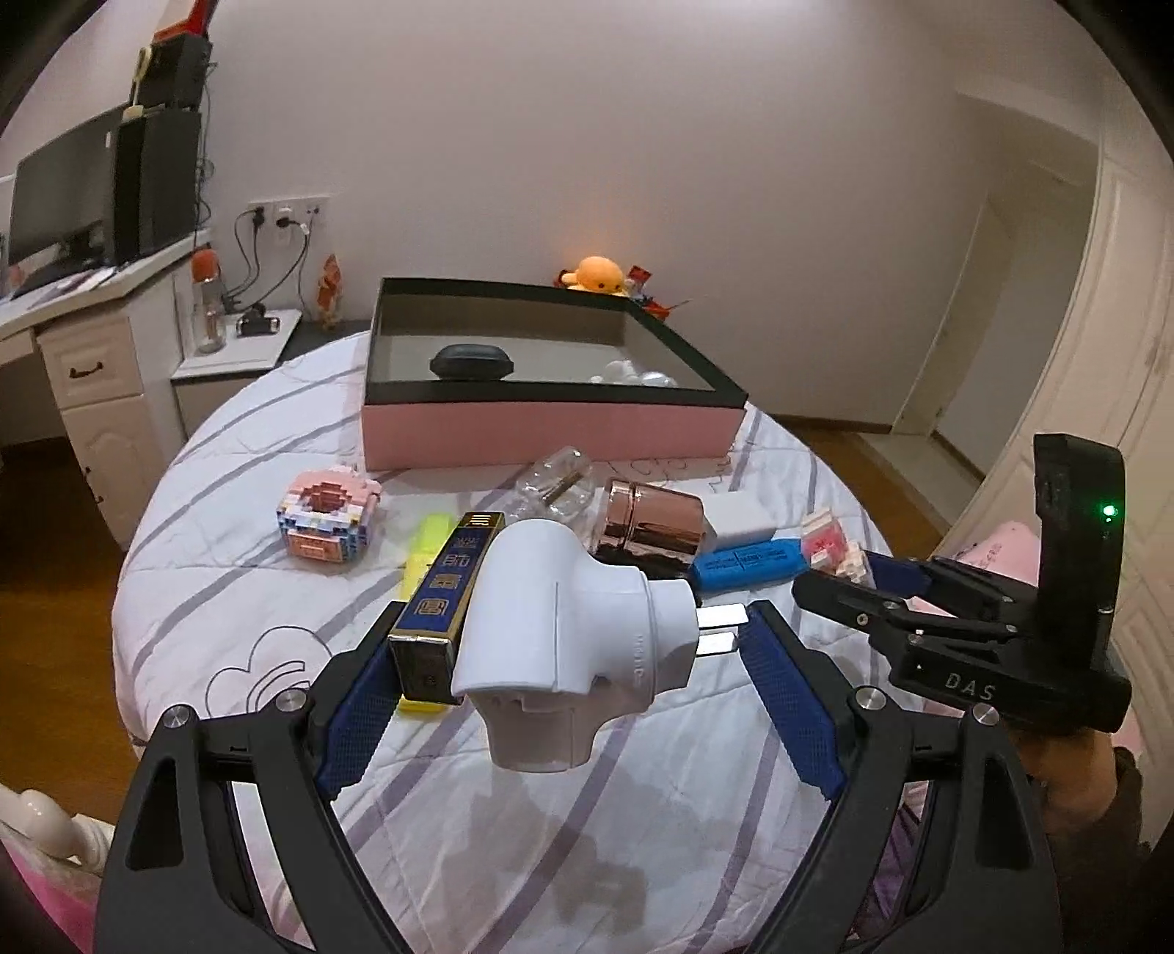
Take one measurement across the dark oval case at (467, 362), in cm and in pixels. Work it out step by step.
True size ≈ 4.3 cm
Endpoints: (429, 362), (513, 362)
Size in the image = 513 − 429 = 84 px
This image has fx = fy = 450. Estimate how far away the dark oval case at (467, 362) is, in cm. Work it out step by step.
Distance from the camera = focal length × true size / size in the image = 450 × 4.3 / 84 = 23.0 cm
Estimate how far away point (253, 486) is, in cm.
21.5
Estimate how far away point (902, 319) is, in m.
2.022
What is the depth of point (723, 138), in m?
1.149
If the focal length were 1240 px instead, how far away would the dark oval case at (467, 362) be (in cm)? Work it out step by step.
Distance from the camera = focal length × true size / size in the image = 1240 × 4.3 / 84 = 63.5 cm
